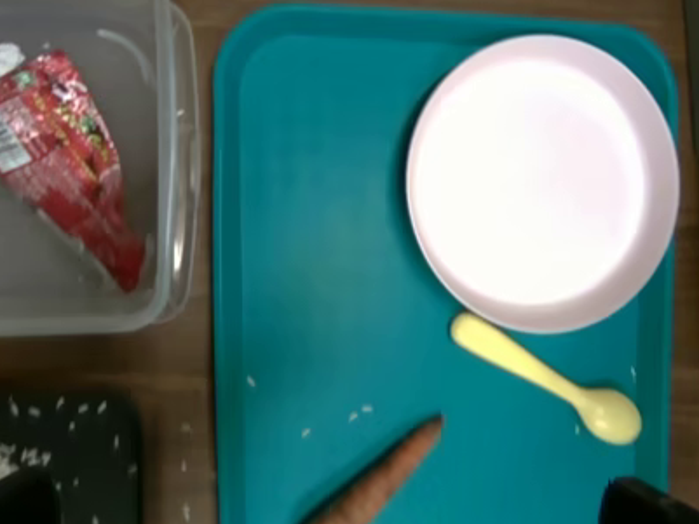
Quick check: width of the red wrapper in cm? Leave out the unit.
5
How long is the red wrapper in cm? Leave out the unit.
12
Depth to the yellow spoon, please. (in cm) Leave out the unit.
38
